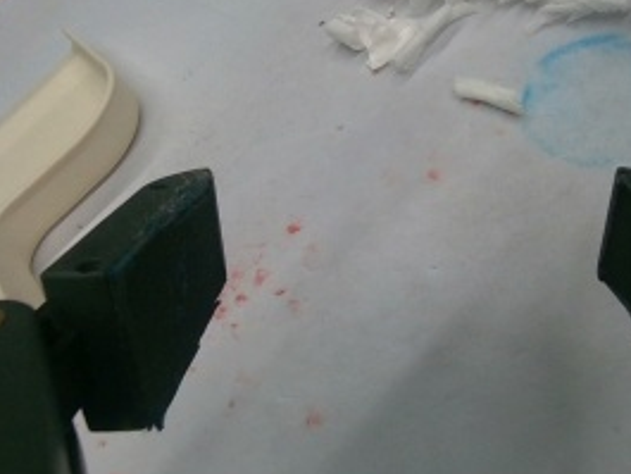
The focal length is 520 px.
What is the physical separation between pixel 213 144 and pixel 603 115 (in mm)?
134

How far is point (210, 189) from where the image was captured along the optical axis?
0.343 feet

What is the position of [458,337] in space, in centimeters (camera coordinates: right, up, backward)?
(3.5, -2.4, -12.2)

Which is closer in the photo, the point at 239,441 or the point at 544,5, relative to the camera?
the point at 239,441

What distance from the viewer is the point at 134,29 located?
272mm

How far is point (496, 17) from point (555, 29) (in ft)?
0.071

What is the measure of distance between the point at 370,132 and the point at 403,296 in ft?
0.199

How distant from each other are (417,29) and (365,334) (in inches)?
4.49

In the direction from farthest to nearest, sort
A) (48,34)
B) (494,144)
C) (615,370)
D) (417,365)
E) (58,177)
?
1. (48,34)
2. (58,177)
3. (494,144)
4. (417,365)
5. (615,370)

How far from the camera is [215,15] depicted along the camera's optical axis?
248 mm

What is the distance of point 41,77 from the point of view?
287mm

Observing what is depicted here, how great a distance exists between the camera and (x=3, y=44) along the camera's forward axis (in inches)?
12.98

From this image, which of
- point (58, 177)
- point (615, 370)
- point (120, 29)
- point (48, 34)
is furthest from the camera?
point (48, 34)

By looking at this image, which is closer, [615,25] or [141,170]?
[615,25]

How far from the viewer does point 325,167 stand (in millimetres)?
169

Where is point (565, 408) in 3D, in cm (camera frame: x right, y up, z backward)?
(5.3, -3.7, -10.4)

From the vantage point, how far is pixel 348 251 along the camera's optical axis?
0.487 feet

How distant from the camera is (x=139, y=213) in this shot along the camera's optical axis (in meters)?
0.091

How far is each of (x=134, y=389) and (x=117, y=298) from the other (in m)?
0.014

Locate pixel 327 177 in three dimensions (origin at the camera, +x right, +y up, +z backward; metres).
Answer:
(0.004, 0.019, -0.166)

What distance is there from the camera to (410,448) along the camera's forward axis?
0.376 ft

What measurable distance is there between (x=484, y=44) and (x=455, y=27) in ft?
0.048

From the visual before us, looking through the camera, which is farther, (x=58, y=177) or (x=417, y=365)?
(x=58, y=177)
